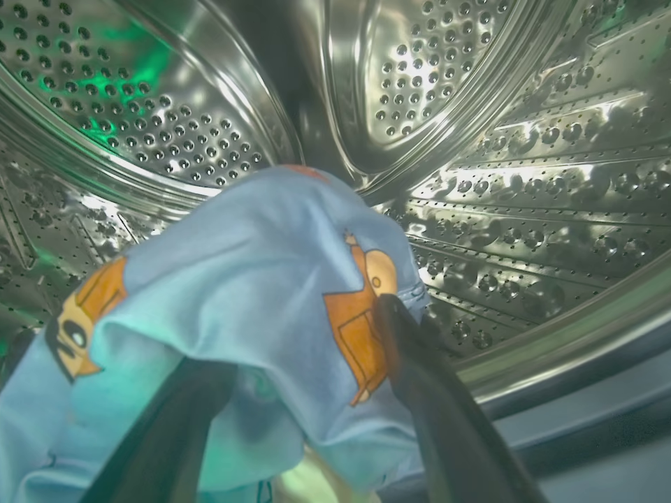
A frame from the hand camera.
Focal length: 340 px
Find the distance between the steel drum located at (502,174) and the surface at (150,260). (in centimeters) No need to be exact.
31 centimeters
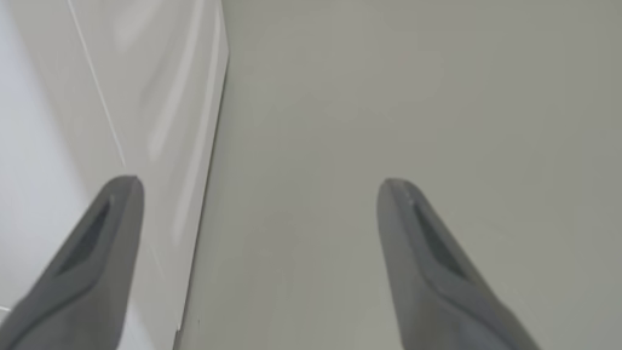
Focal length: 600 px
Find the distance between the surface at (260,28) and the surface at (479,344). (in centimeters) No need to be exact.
79 centimeters
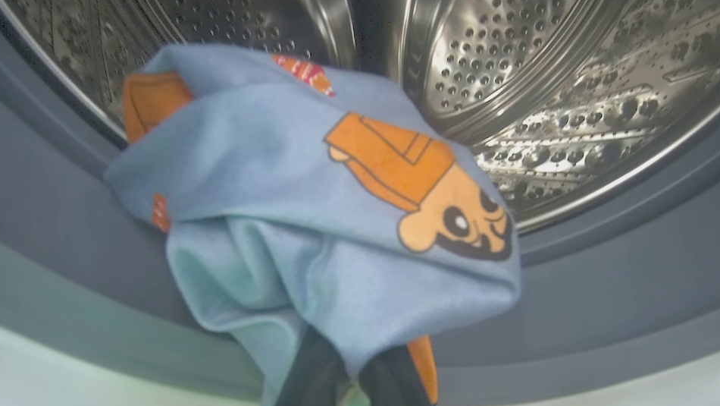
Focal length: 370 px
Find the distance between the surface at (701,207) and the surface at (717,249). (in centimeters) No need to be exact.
2 centimeters
